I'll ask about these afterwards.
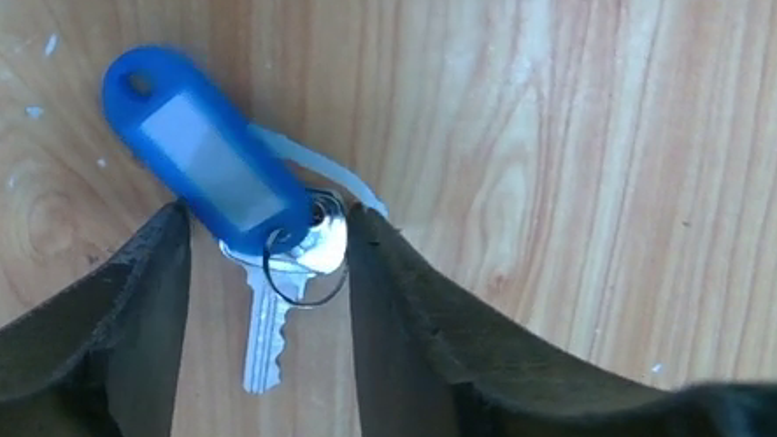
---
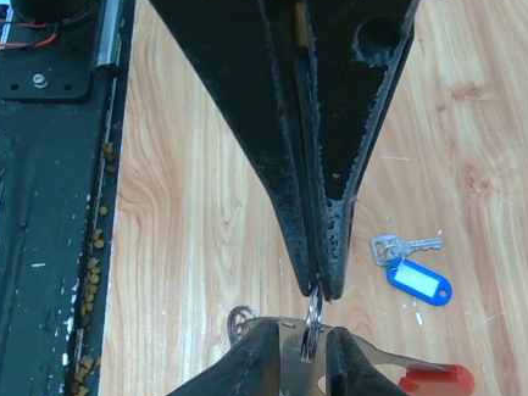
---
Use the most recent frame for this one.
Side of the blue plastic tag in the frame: right.
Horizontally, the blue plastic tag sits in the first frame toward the left.
